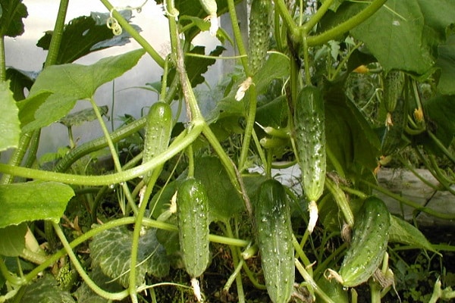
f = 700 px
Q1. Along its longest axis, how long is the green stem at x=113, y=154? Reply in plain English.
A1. Lengthwise, the green stem at x=113, y=154 comes in at around 12.3 centimetres.

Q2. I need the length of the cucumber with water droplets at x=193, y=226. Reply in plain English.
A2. The longest side of the cucumber with water droplets at x=193, y=226 is approximately 8.6 centimetres.

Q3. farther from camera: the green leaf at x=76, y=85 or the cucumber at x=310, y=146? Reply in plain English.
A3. For the green leaf at x=76, y=85 versus the cucumber at x=310, y=146, the deeper object is the green leaf.

